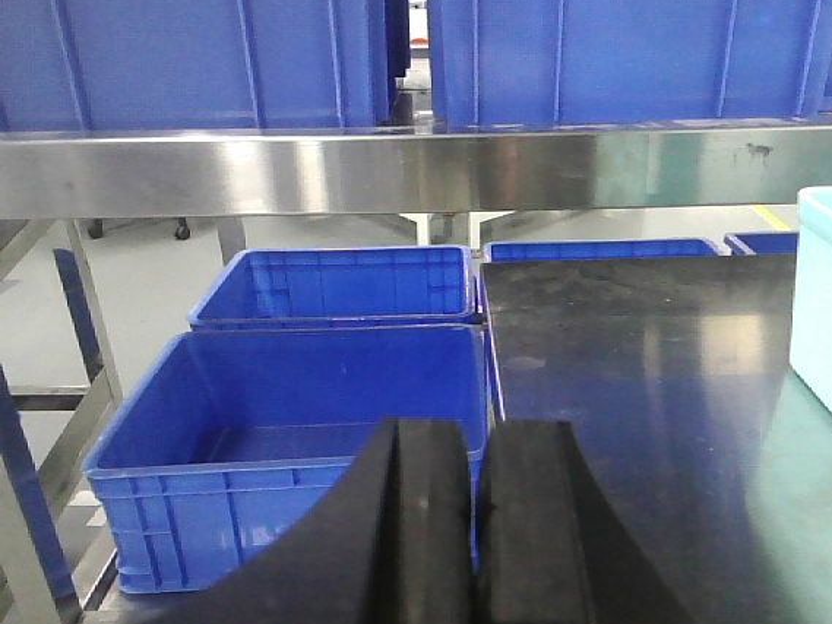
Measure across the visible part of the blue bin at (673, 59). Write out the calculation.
Real size ≈ 32.6 cm
Edge pixels: (433, 59), (829, 59)
Size in the image = 829 - 433 = 396 px
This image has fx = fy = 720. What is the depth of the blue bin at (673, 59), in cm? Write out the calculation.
Depth = focal length × real size / size in the image = 720 × 32.6 / 396 = 59.3 cm
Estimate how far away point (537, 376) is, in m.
0.418
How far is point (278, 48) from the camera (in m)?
0.556
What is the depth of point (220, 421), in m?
1.042
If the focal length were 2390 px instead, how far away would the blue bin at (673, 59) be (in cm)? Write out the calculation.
Depth = focal length × real size / size in the image = 2390 × 32.6 / 396 = 196.8 cm
